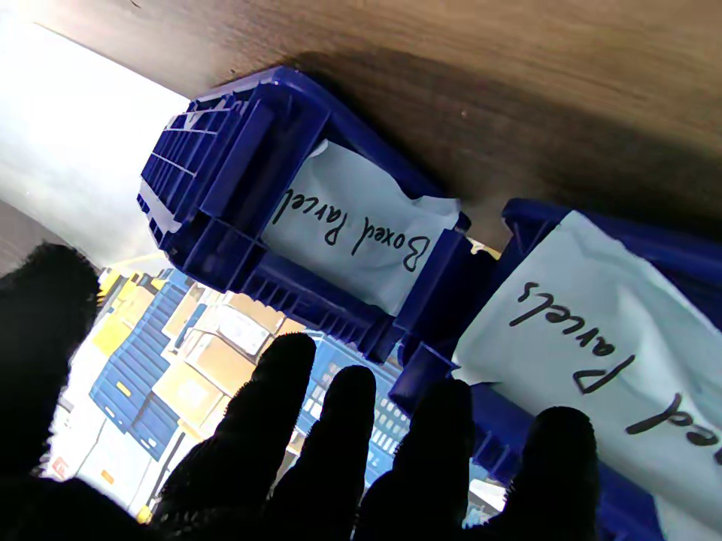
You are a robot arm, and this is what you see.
The spot at (316,393) is how far from the spot at (453,46) (mm)? -> Just about 411 millimeters.
distance from camera to the spot at (453,46) (mm)? -> I'd estimate 162 millimeters.
Please identify which of the spot at (554,83) and the spot at (43,240) is nearest the camera. -> The nearer one is the spot at (554,83).
Depth of the spot at (587,128) from the viewer (mm)? -> Close to 168 millimeters.
The spot at (489,126) and the spot at (668,163): distance (mm)? -> It comes to 71 millimeters.
Say the depth of the spot at (316,393). In mm, please. -> I'd say 489 millimeters.
Could you estimate how far the spot at (668,163) is from the camera (mm)? -> It's 164 millimeters away.
How far is the spot at (489,126) from where the picture was taken (mm)? -> It's 203 millimeters away.
